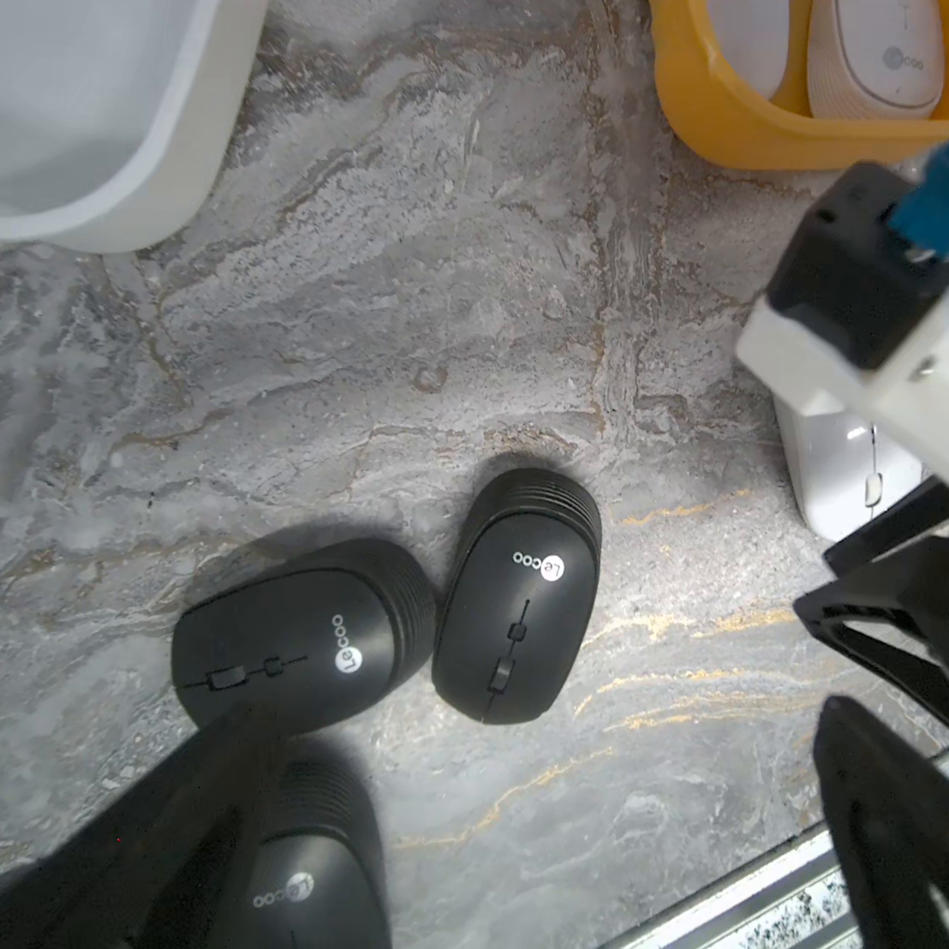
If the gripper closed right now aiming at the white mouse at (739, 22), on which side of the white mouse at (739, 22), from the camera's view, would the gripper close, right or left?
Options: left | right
left

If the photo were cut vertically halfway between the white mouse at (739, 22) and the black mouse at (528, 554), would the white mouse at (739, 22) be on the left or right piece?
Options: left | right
right

